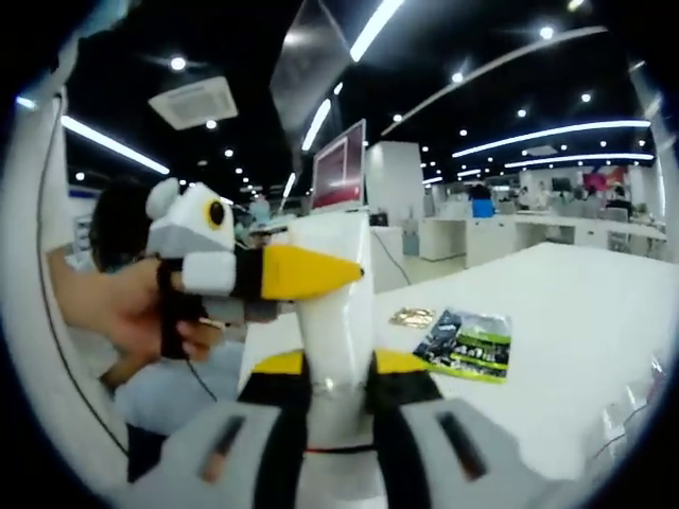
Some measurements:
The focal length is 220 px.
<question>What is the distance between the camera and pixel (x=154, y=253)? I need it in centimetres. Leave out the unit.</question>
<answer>13.9</answer>
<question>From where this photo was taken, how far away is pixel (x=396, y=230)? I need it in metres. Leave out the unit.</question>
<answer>2.025</answer>
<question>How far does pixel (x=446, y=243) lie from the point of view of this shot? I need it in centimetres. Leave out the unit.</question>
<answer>340.3</answer>
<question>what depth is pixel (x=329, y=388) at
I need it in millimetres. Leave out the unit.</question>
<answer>94</answer>
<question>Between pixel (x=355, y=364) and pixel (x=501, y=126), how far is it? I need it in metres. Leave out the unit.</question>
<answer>5.162</answer>
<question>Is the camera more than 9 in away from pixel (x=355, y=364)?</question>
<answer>No</answer>
